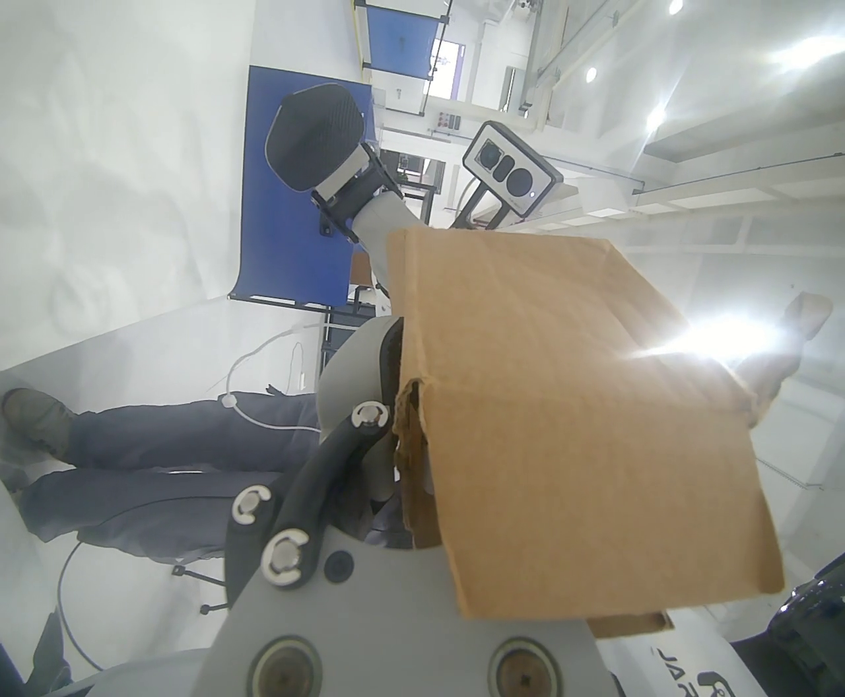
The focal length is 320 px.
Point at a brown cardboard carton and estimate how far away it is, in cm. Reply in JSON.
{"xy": [594, 470], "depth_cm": 6.5}
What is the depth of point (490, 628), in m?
0.05
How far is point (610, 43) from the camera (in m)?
4.21
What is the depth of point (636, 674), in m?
0.21
